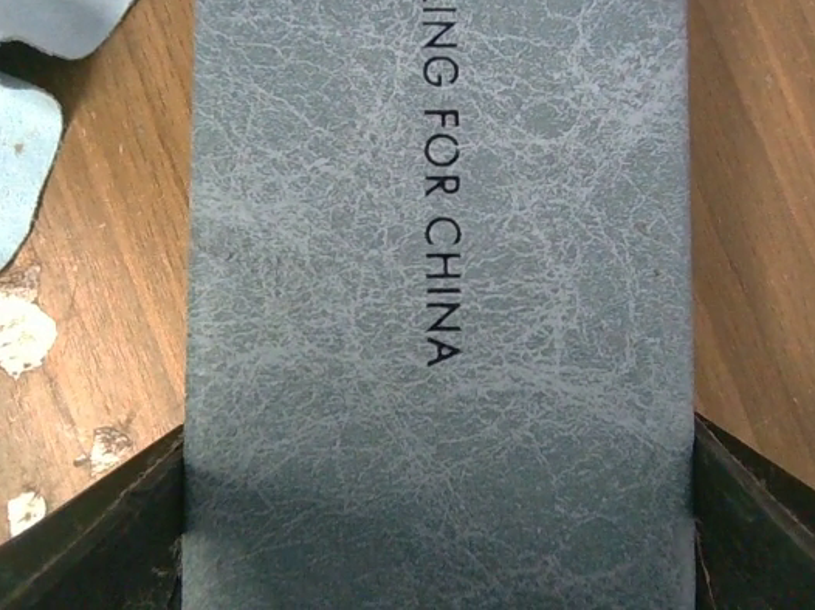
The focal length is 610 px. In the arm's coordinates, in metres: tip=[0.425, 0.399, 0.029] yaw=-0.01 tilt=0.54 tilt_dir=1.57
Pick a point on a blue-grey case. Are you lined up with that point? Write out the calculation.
Blue-grey case: at (439, 177)
Where the gripper would land: (436, 449)
Error right in the picture: about 0.001 m
Error up in the picture: about 0.039 m
Picture right, in the arm's axes = (cos(yaw), sin(yaw)) = (cos(-0.01), sin(-0.01)) = (1.000, -0.010)
Picture up, in the arm's axes = (-sin(yaw), cos(yaw)) = (0.010, 1.000)
Move = error right * picture right + error up * picture up = 0.001 * (1.000, -0.010) + 0.039 * (0.010, 1.000) = (0.001, 0.039) m
Goal = tip + move = (0.425, 0.399) + (0.001, 0.039) = (0.426, 0.438) m
Length of the move = sqrt(0.001^2 + 0.039^2) = 0.039 m
Lined up (within 0.02 m)? 0.039 >= 0.02, so no
